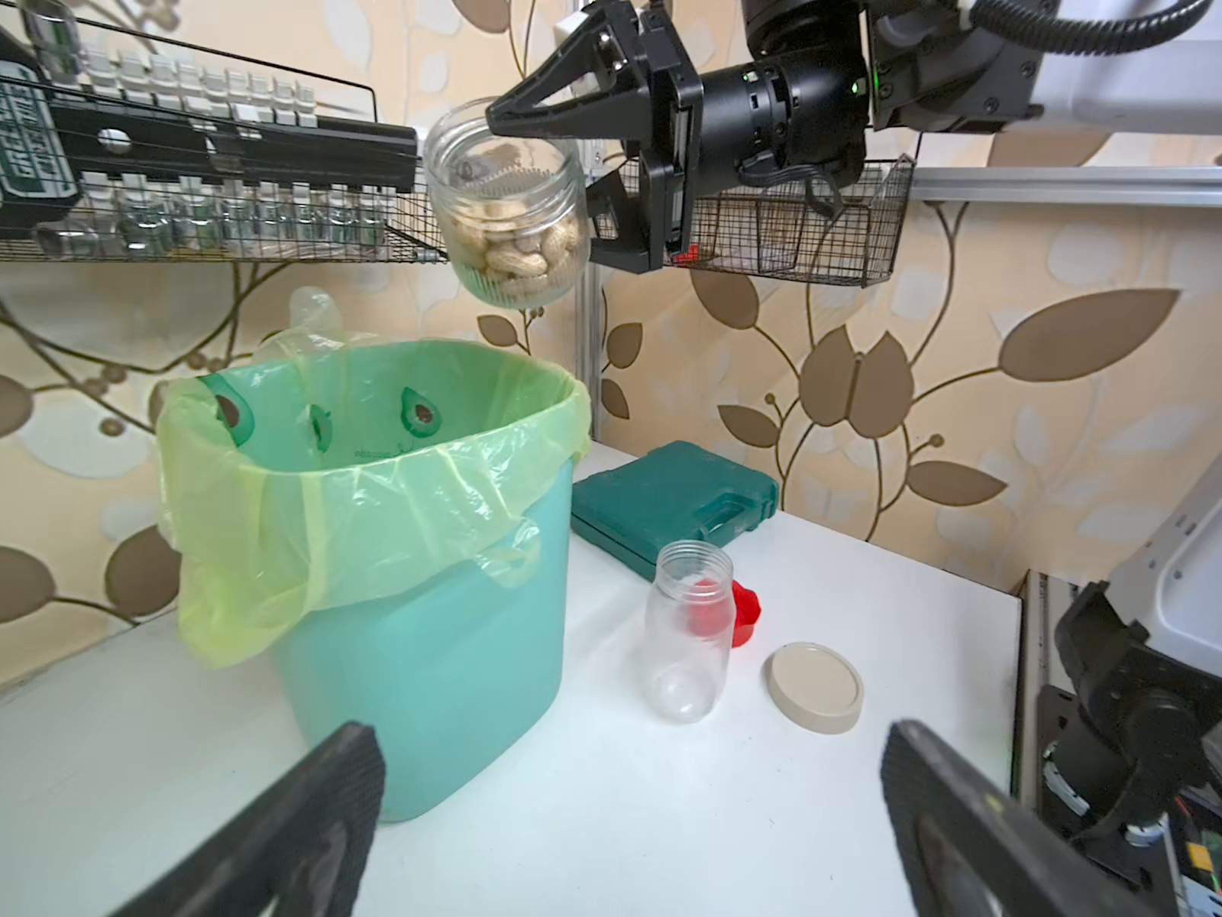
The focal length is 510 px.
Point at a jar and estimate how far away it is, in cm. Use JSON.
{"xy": [505, 186], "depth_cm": 26.7}
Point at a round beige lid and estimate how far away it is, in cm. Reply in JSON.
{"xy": [815, 685], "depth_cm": 44.8}
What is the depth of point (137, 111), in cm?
32.6
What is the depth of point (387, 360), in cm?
42.5
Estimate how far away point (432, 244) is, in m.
0.516
